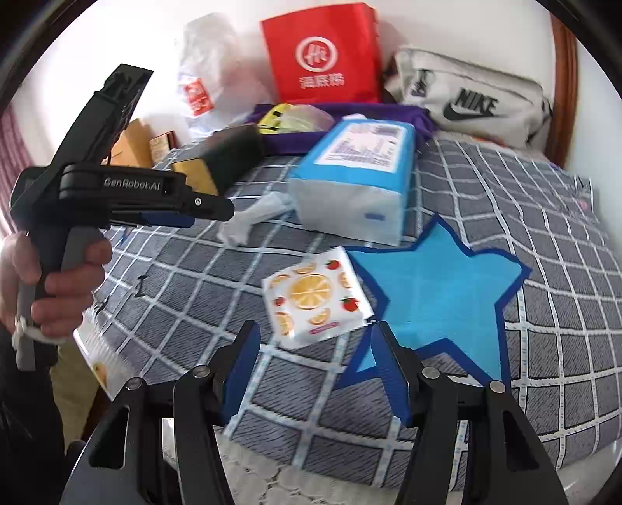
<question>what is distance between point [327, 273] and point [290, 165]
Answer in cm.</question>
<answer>~20.0 centimetres</answer>
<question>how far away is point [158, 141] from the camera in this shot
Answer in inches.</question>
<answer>Approximately 29.0 inches.</answer>
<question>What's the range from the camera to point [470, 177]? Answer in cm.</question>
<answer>Point [470, 177] sits about 23.8 centimetres away.</answer>
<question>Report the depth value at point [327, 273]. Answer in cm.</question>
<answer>About 17.3 centimetres.</answer>
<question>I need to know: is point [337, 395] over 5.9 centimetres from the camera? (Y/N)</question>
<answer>Y.</answer>
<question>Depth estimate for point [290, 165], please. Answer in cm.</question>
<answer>I'd estimate 30.7 centimetres.</answer>
